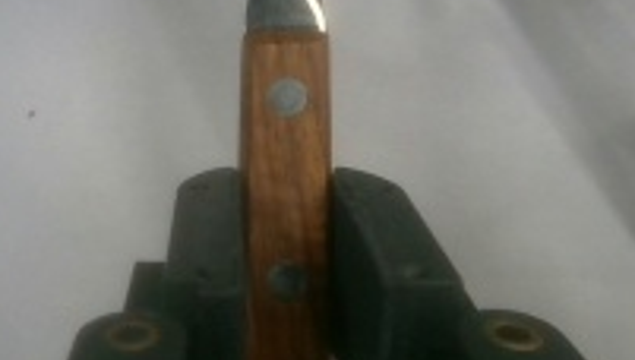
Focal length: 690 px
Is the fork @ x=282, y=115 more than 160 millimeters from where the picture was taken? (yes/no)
No
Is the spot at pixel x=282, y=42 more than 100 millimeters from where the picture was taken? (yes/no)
No
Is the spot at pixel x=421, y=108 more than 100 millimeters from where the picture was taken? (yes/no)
Yes
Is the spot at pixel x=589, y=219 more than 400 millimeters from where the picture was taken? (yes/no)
No
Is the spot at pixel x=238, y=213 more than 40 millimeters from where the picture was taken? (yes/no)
Yes
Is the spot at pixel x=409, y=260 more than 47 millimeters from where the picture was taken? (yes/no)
Yes
